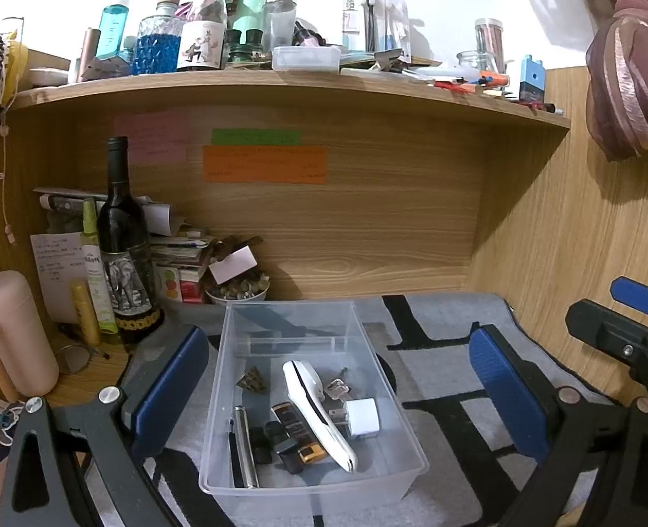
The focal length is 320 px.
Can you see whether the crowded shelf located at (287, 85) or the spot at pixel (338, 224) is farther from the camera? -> The spot at pixel (338, 224).
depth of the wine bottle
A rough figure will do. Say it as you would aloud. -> Thirteen inches.
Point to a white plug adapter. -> (363, 417)
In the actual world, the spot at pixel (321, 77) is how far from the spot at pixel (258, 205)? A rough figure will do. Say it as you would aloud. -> Eleven inches.
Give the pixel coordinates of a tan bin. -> Not in view.
